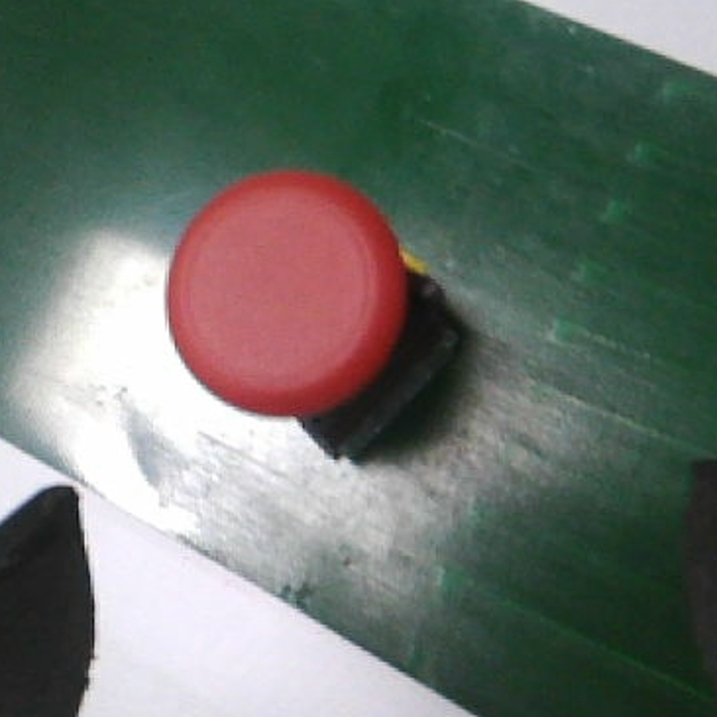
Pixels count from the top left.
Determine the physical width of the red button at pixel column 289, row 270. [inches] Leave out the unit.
1.5
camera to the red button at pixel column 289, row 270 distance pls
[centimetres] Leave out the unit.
14.9
